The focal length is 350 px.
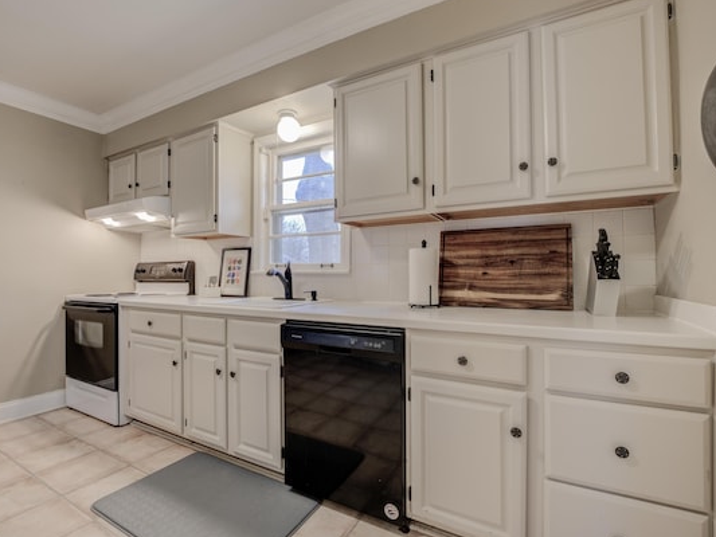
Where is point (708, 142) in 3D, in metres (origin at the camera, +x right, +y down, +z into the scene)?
(0.83, -0.30, 0.86)

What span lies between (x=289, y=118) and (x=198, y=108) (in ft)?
2.78

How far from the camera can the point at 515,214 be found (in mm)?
1873

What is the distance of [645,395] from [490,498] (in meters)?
0.65

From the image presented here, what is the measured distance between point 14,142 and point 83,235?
2.79 ft

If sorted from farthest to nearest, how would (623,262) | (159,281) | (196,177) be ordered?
1. (159,281)
2. (196,177)
3. (623,262)

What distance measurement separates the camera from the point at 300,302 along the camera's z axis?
2.33 m

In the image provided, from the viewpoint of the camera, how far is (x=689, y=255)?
4.32 feet

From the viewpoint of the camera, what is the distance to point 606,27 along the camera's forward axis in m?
1.47

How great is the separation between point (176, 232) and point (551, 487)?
9.43ft

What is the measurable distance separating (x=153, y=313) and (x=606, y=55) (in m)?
2.81

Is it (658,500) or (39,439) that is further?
(39,439)

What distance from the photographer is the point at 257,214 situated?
2.85 m

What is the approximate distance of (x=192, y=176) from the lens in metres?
2.69

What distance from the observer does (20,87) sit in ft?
8.84

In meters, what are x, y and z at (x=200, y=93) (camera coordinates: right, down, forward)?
(-1.19, -1.32, 2.60)

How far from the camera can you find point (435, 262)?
6.38ft

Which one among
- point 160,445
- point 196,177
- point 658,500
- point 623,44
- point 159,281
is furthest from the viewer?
point 159,281

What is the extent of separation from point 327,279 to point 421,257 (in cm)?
82

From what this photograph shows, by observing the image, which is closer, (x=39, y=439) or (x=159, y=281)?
(x=39, y=439)

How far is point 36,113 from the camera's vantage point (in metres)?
2.85

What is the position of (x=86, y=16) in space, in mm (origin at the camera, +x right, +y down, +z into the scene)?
(-1578, -1459, 1983)

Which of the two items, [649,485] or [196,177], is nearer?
[649,485]
